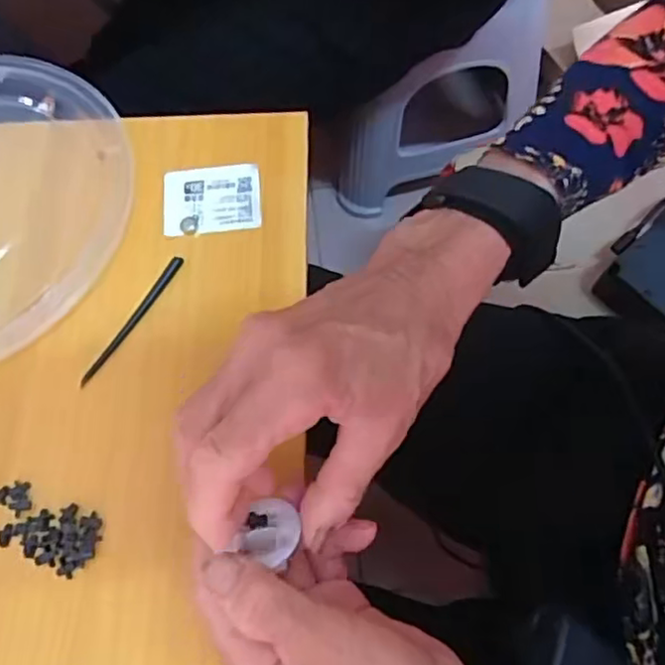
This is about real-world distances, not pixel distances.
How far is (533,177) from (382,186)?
66.2 cm

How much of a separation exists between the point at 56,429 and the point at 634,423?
356 mm

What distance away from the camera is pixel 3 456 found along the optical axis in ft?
1.09

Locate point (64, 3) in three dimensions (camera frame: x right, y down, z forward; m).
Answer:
(-0.376, -0.461, 0.909)

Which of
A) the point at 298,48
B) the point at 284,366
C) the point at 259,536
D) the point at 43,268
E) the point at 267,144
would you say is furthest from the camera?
the point at 298,48

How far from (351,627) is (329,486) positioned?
52 millimetres

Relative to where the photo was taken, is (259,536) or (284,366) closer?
(284,366)

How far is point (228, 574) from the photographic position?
24.4cm

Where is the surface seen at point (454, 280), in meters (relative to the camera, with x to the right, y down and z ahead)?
(0.049, -0.021, 0.262)

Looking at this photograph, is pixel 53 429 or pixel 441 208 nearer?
pixel 441 208

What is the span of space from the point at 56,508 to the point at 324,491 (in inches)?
5.77

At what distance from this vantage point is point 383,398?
0.25m

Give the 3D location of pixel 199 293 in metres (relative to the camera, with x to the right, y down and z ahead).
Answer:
(-0.077, -0.023, 0.376)

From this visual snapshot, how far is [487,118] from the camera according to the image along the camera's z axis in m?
1.05

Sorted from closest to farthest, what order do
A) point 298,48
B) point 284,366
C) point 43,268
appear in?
point 284,366, point 43,268, point 298,48

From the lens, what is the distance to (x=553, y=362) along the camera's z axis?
1.475 ft

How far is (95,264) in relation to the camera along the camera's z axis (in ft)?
1.20

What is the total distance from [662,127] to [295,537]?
0.24 meters

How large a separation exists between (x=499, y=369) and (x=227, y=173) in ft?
0.75

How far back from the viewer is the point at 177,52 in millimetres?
664

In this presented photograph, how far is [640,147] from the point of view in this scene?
0.953ft

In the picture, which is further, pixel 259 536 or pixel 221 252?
pixel 221 252

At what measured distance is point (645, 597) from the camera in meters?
0.33
